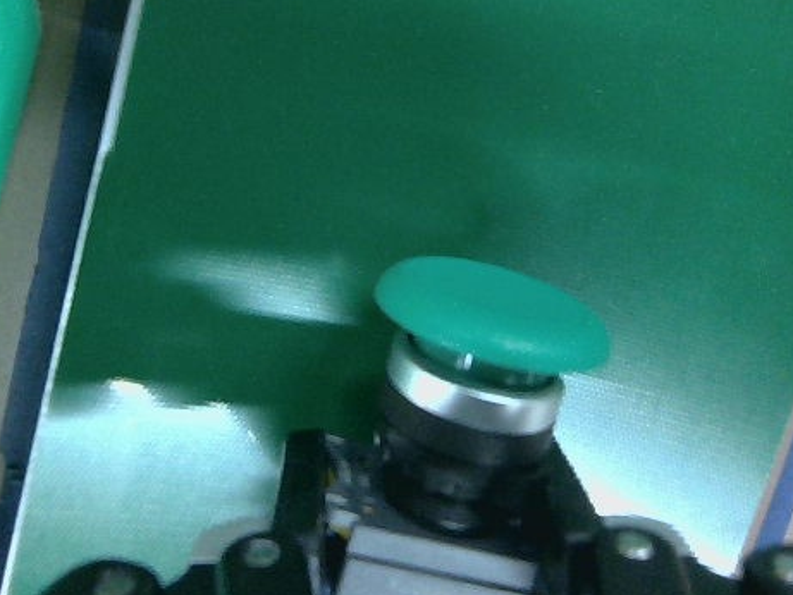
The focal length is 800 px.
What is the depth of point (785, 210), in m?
0.160
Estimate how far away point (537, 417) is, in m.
0.129
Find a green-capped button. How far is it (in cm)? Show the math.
Position in the image: (479, 308)
Endpoints: (383, 277), (607, 354)
Size in the image = sqrt((607 - 383)^2 + (354 - 277)^2) = 237 px
Physical size ≈ 3.9 cm
Depth = focal length * physical size / size in the image = 800 * 3.9 / 237 = 13.2 cm
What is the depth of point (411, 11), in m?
0.144
